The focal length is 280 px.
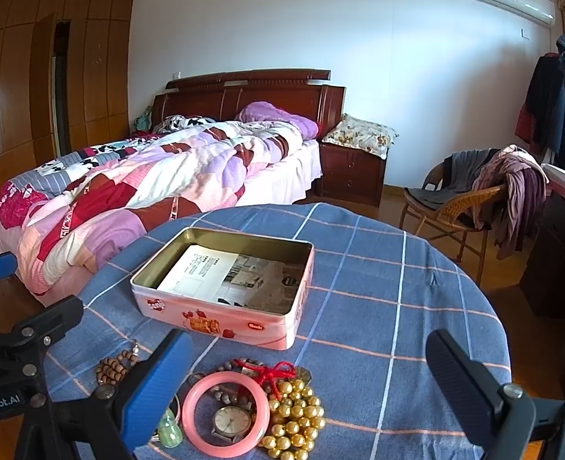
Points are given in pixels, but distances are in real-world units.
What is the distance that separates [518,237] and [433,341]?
114.5cm

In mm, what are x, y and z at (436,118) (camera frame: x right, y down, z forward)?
(1271, -976, 1971)

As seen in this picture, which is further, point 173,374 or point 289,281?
point 289,281

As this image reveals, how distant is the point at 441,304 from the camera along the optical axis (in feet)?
1.016

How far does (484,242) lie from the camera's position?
1.044 meters

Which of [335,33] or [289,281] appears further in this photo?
[335,33]

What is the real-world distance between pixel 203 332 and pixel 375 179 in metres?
1.994

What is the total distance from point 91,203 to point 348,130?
1.829m

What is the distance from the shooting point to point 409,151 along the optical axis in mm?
2192

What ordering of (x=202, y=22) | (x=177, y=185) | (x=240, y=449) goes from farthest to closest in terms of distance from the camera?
1. (x=202, y=22)
2. (x=177, y=185)
3. (x=240, y=449)

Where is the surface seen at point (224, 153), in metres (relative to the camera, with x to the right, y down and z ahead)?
(-0.226, -0.297, 1.041)

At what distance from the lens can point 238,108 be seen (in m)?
2.347

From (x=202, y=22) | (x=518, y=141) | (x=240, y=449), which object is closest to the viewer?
(x=240, y=449)

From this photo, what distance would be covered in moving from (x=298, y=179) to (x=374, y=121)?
1.030 metres

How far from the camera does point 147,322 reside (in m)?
0.293

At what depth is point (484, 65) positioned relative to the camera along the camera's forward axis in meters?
1.581

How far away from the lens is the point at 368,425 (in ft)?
0.600

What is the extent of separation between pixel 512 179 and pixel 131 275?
1.155m

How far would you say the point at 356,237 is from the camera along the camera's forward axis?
0.465 metres

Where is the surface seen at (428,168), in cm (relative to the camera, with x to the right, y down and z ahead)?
(127.0, -56.3, 218.9)

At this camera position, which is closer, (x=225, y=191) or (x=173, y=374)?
(x=173, y=374)

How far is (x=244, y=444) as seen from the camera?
0.162 metres

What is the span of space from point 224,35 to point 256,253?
9.162ft
